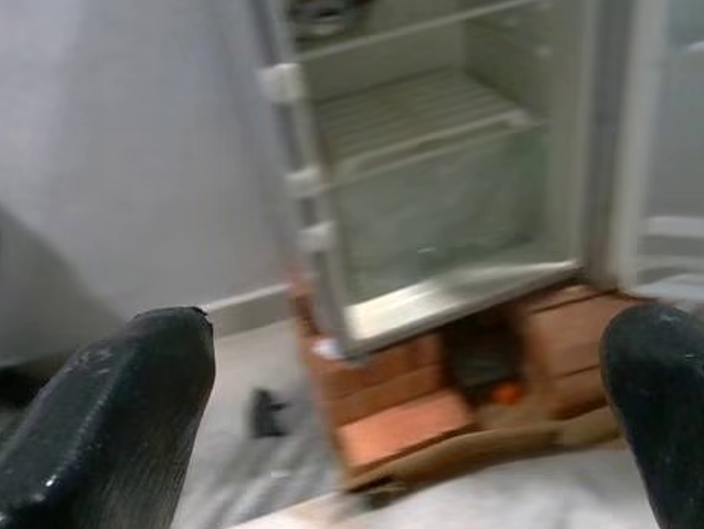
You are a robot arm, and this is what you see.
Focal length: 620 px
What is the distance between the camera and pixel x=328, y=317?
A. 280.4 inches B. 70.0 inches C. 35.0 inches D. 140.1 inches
C. 35.0 inches

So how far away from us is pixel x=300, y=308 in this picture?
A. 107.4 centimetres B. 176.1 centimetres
A. 107.4 centimetres

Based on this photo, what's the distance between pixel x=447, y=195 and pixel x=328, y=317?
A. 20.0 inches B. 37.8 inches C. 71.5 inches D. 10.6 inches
D. 10.6 inches

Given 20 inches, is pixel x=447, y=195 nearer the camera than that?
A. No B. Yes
A. No

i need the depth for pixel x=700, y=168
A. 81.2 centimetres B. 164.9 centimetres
A. 81.2 centimetres

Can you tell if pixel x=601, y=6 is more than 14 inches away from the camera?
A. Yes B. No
A. Yes

